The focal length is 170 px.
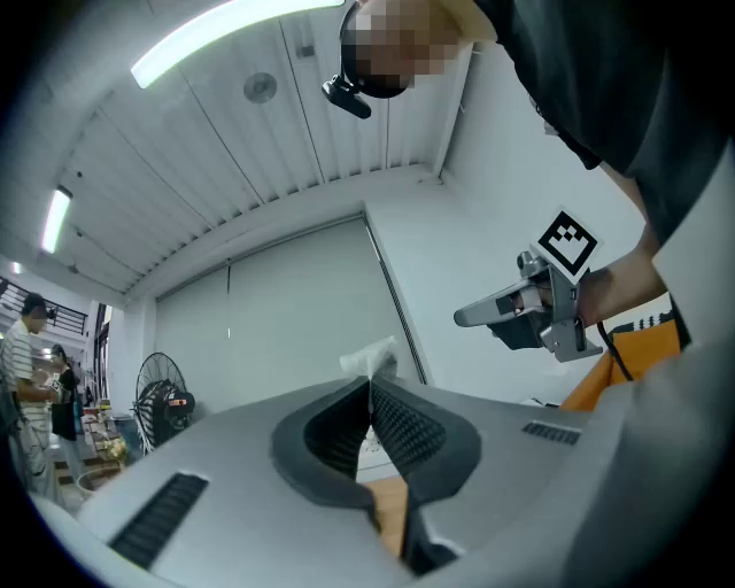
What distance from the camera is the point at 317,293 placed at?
118.7 centimetres

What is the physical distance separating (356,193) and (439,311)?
3.507ft

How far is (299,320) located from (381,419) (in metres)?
1.166

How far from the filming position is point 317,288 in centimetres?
119.4

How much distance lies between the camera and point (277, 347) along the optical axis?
1.110 meters

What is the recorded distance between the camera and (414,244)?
109.4cm

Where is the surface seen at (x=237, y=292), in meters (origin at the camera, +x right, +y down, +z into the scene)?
(-1.077, -0.005, 1.238)

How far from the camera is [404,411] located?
0.075 m

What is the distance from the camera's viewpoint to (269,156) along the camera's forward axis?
0.948 m

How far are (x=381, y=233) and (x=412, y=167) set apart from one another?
2.488 ft

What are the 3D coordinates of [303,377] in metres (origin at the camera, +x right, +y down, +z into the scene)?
(-0.425, 0.563, 1.052)

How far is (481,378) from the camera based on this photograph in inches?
32.66

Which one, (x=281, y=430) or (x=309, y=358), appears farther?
(x=309, y=358)

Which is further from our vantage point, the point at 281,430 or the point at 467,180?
the point at 467,180

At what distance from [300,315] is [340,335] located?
320mm

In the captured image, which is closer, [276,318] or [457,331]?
[457,331]

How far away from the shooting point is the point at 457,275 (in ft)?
3.328
